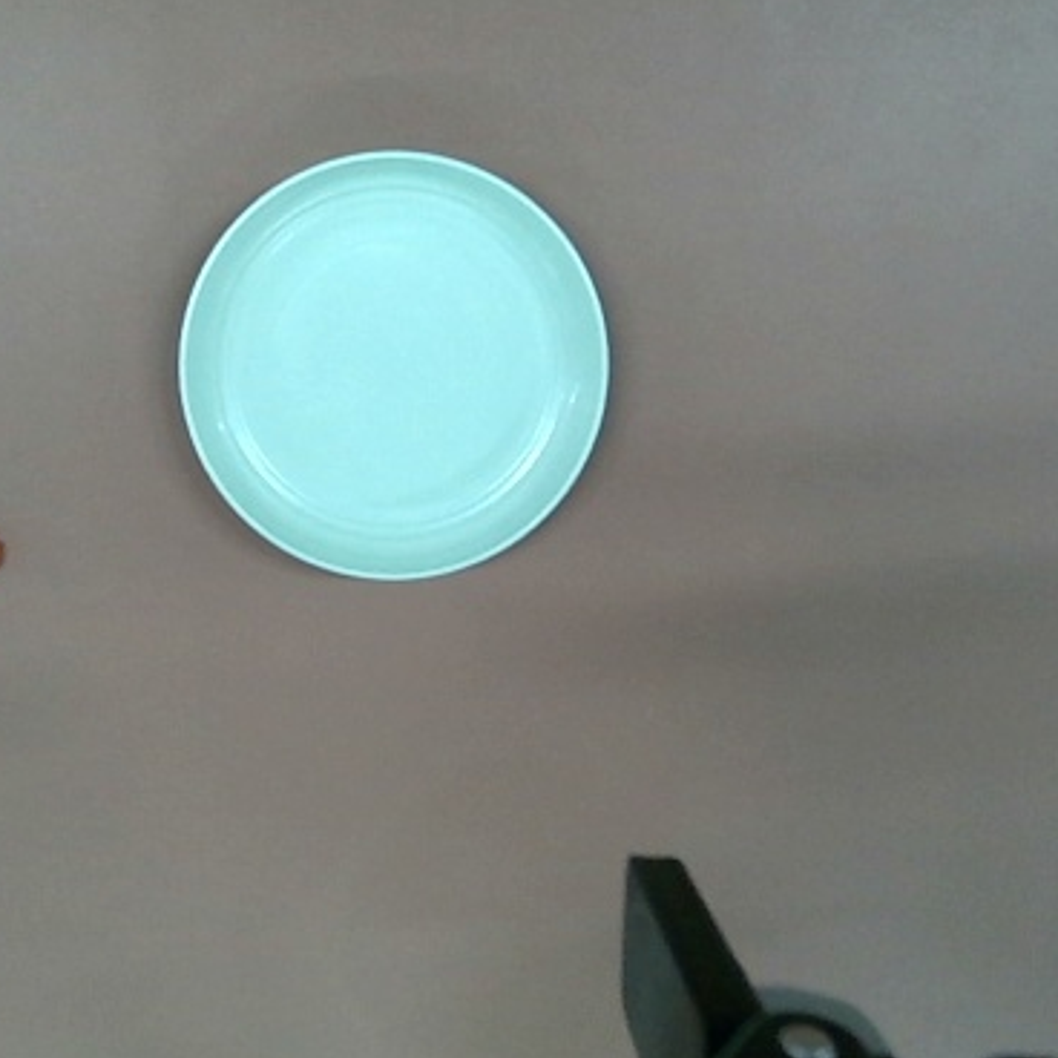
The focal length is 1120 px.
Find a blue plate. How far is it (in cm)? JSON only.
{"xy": [395, 349], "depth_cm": 53.3}
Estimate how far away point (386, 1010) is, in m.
0.610
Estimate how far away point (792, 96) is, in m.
0.515
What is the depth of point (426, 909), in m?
0.598
